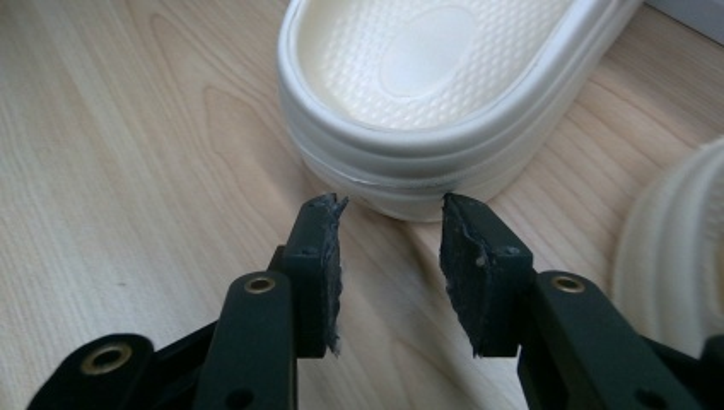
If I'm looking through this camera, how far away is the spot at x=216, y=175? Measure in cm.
14.2 centimeters.
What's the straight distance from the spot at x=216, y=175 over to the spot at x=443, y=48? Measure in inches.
3.7 inches.
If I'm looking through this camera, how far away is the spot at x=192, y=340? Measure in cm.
6.5 centimeters.
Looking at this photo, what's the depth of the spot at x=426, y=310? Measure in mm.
117 millimeters.
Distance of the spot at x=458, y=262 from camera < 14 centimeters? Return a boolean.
True
